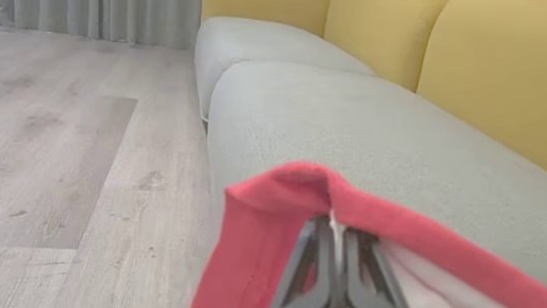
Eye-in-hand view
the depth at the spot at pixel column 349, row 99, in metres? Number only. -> 1.040
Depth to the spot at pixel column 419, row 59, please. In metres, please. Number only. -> 1.546
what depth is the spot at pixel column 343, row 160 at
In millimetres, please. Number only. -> 684
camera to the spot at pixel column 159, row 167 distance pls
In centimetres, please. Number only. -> 152.4
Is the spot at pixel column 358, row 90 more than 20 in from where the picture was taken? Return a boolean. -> true
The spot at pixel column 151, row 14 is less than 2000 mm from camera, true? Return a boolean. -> false
